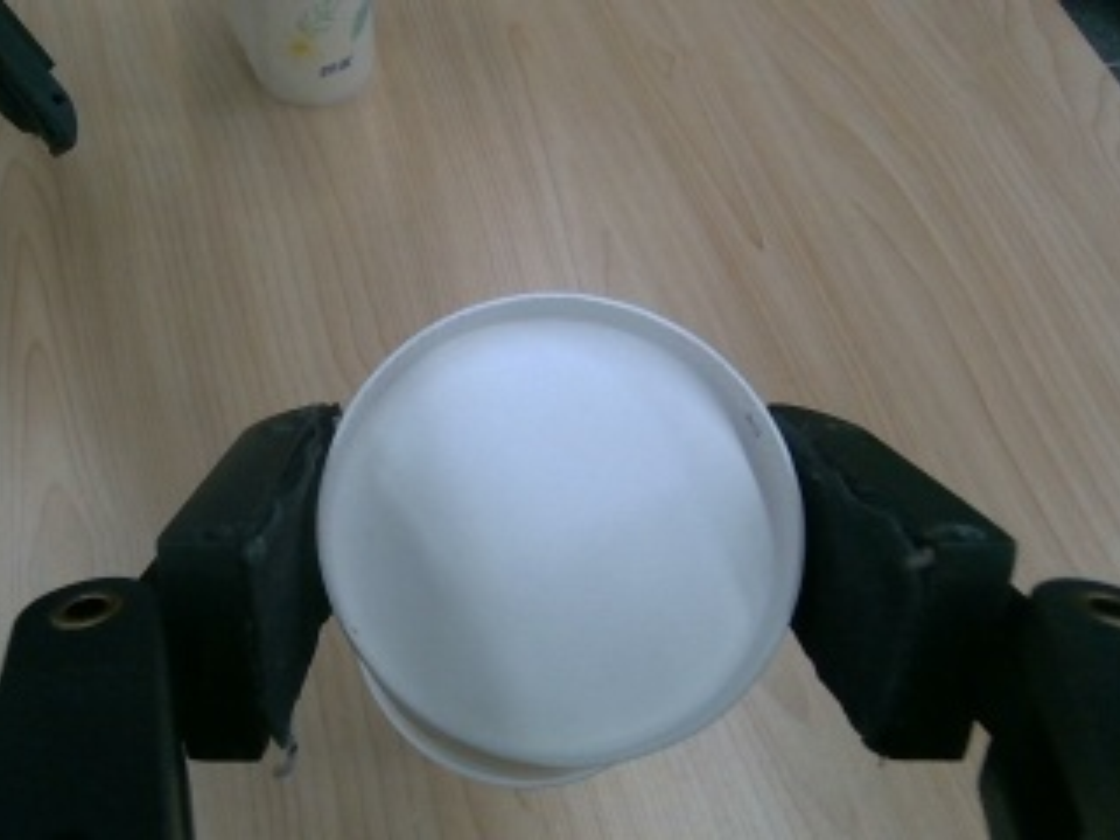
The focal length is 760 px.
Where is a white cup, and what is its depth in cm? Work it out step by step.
Pixel: (561, 533)
Edges: (458, 313), (663, 747)
Apparent span = √((663 - 458)² + (747 - 313)²) = 480 px
Actual span ≈ 5.1 cm
Distance from the camera = focal length · actual span / apparent span = 760 · 5.1 / 480 = 8.1 cm
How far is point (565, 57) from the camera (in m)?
0.337
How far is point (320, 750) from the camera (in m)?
0.240
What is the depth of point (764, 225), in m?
0.307
